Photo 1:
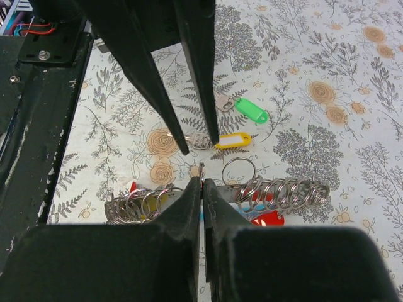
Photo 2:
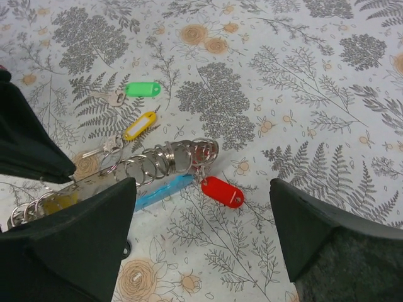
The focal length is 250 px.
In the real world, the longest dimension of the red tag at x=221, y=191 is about 2 inches.
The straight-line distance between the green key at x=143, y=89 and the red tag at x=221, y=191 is 7 inches.
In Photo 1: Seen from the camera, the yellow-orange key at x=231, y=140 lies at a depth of 12 inches.
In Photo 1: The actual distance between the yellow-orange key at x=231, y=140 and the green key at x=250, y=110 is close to 2 inches.
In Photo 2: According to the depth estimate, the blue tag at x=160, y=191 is 11 inches from the camera.
